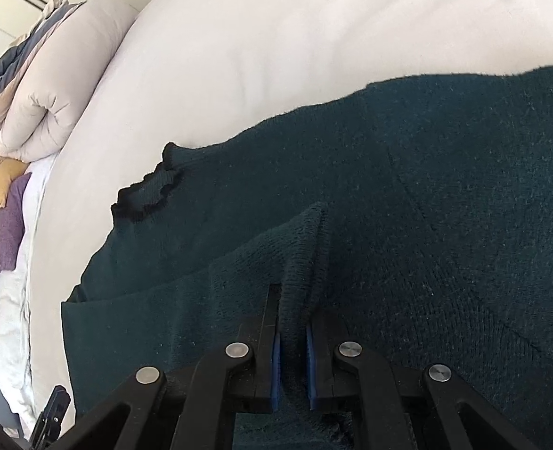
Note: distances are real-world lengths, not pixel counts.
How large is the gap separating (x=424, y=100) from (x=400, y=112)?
14 millimetres

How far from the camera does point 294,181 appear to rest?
0.159 metres

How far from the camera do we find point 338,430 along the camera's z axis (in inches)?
3.60

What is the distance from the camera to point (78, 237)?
366mm

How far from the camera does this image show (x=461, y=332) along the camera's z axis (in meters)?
0.090

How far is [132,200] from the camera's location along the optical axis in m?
0.257

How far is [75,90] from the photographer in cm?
73.9

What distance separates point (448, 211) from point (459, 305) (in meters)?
0.039

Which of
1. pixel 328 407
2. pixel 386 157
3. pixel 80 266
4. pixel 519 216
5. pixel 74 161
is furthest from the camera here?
pixel 74 161

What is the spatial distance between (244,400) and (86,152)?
1.889 feet

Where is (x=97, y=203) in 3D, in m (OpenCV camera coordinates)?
(-0.238, -0.029, 0.339)

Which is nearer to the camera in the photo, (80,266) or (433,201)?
(433,201)

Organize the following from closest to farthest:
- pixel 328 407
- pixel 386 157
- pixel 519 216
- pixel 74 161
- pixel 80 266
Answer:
pixel 328 407
pixel 519 216
pixel 386 157
pixel 80 266
pixel 74 161

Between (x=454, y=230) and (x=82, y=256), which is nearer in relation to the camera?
(x=454, y=230)

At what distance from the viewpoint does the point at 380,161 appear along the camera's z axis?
132mm

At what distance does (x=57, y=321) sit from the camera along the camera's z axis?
38.2 cm

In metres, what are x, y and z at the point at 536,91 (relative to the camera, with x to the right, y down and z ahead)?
(0.117, -0.062, 0.085)

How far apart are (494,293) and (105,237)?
0.341 metres

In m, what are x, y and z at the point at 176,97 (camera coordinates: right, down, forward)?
(-0.104, -0.130, 0.272)

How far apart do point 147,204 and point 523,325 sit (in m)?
0.270

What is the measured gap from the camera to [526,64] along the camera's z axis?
0.293ft

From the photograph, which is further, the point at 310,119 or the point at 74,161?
the point at 74,161
